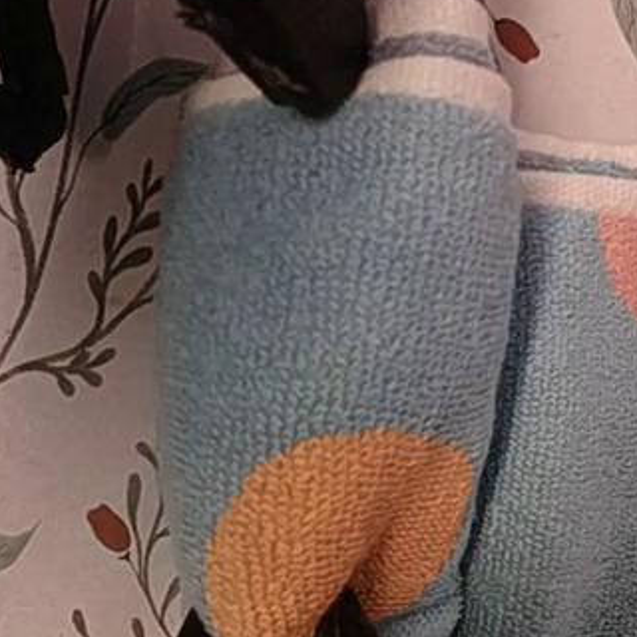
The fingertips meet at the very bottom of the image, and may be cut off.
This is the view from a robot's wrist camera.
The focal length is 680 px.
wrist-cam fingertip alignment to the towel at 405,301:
Right 15 millimetres and up 50 millimetres.
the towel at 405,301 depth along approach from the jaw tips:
6 millimetres.
